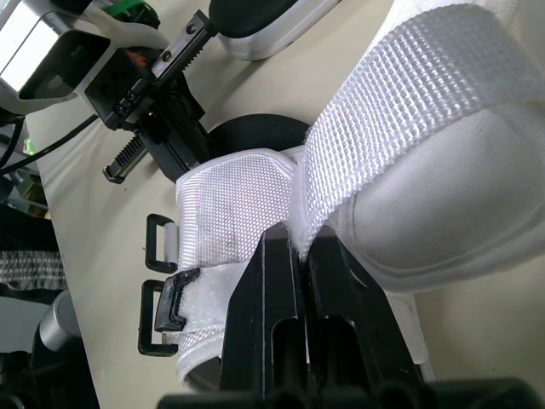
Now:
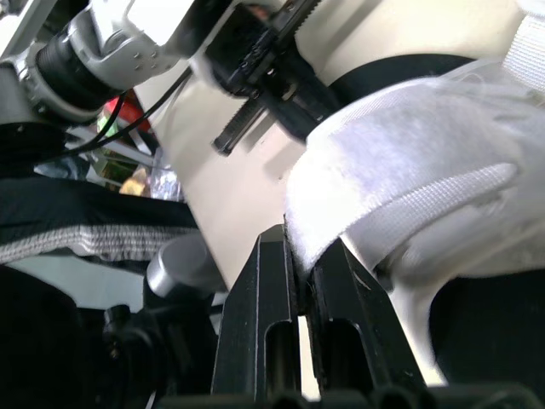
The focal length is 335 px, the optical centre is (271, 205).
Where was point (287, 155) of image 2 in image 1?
hidden
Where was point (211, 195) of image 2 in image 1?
[111, 223]
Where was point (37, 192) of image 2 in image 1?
out of view
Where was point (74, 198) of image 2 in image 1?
out of view
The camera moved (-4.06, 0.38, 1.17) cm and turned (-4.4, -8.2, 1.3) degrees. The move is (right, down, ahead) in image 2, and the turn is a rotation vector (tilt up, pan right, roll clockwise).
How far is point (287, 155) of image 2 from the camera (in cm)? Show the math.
Match in image 1: hidden, so can't triangulate
Depth ≈ 24.0 cm
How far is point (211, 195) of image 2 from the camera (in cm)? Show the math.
Match in image 1: (111, 223)
Lens distortion: small
Without the rotation = (111, 223) rotated by (4.4, 8.2, -1.3) degrees = (167, 200)
Shift in x = 167 − 211 = -44 px
Pixels from centre = 167 − 271 = -104 px
Depth = (focal length × move right − pixels from centre × move ahead) / shift = (335 × (-4.06) − (-104) × 1.17) / (-44) = (-1360.1 − (-121.68)) / (-44) = -1238.42 / (-44) = 28.1 cm
